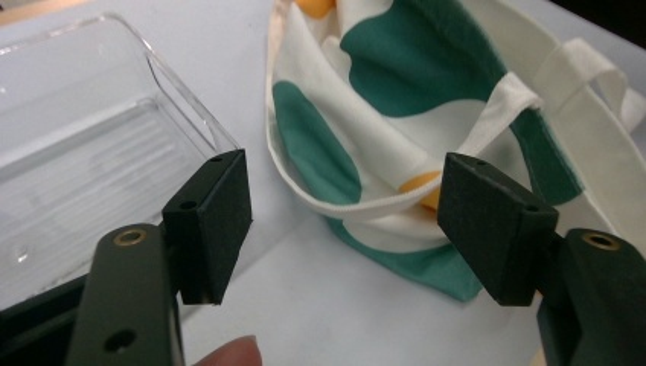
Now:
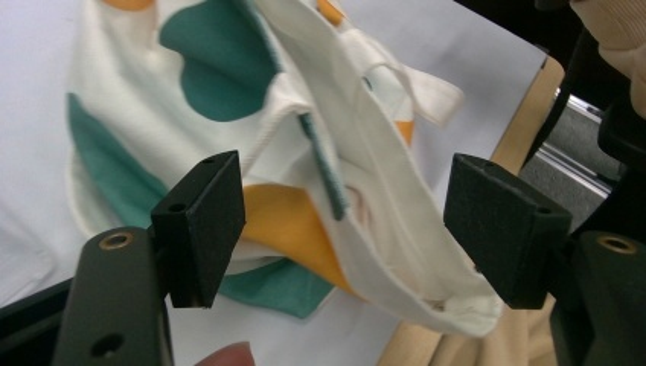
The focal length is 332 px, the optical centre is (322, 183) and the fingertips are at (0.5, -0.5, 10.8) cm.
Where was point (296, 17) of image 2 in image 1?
[503, 26]
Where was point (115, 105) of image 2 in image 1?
[334, 92]
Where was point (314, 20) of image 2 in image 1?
[532, 30]
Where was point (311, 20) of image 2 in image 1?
[524, 30]
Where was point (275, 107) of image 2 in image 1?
[513, 100]
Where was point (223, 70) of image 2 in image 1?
[400, 74]
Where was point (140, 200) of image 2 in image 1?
[329, 176]
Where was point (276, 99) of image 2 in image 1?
[511, 94]
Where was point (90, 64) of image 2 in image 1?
[307, 59]
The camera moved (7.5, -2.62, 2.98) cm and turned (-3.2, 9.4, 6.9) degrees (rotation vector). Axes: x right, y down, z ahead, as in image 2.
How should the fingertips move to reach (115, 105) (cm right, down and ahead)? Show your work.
In image 1: (334, 92)
Lens distortion: small
Without the rotation = (334, 92) rotated by (3.2, -9.4, -6.9) degrees = (267, 73)
Shift in x = 267 − 115 = 152 px
Pixels from centre = 267 − 322 = -55 px
Depth = (focal length × move right − pixels from centre × move ahead) ÷ shift = (332 × 7.5 − (-55) × 2.98) ÷ 152 = (2490 − (-163.9)) ÷ 152 = 2653.9 ÷ 152 = 17.5 cm
Right of the camera ≈ -11.1 cm
Down from the camera ≈ -4.1 cm
From the fingertips = (right, down, depth) − fingertips = (-11.1, -4.1, 17.5) − (0.5, -0.5, 10.8) = (-11.6, -3.6, 6.7) cm
Between the fingers? no
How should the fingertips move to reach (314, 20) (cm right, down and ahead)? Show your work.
In image 1: (532, 30)
Lens distortion: small
Without the rotation = (532, 30) rotated by (3.2, -9.4, -6.9) degrees = (448, 0)
Shift in x = 448 − 314 = 134 px
Pixels from centre = 448 − 322 = 126 px
Depth = (focal length × move right − pixels from centre × move ahead) ÷ shift = (332 × 7.5 − 126 × 2.98) ÷ 134 = (2490 − 375.48) ÷ 134 = 2114.52 ÷ 134 = 15.8 cm
Right of the camera = (x − centre x) × depth ÷ focal length = (314 − 322) × 15.8 ÷ 332 = -0.4 cm
Down from the camera = (y − centre y) × depth ÷ focal length = (20 − 183) × 15.8 ÷ 332 = -7.8 cm
From the fingertips = (right, down, depth) − fingertips = (-0.4, -7.8, 15.8) − (0.5, -0.5, 10.8) = (-0.9, -7.3, 5.0) cm
Between the fingers? no
